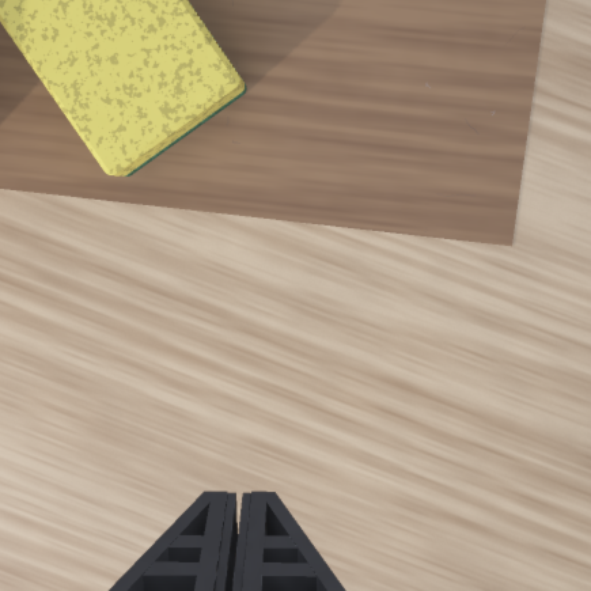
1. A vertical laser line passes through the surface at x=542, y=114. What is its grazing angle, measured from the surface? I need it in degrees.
90
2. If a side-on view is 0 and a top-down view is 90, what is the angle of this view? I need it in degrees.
82
